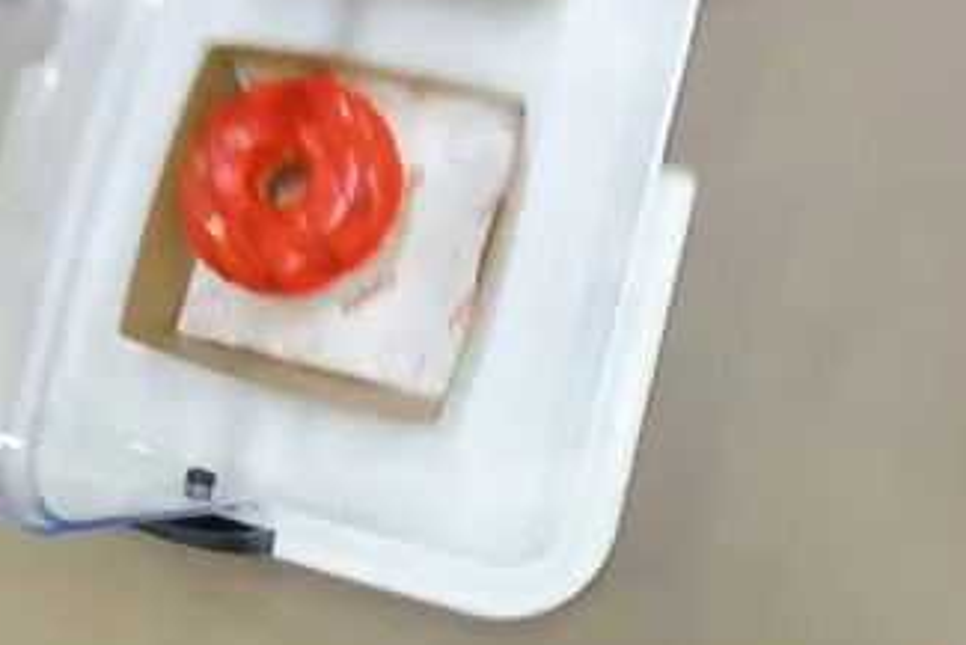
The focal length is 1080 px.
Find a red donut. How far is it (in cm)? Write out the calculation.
Position in the image: (292, 170)
Opposite edges: (188, 238), (390, 137)
Span in pixels = √((390 - 188)² + (238 - 137)²) = 226 px
Physical span ≈ 8.9 cm
Depth = focal length · physical span / span in pixels = 1080 · 8.9 / 226 = 42.5 cm
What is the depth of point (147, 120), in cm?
45.6
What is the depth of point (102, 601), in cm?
45.4
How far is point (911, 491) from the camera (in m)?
0.40
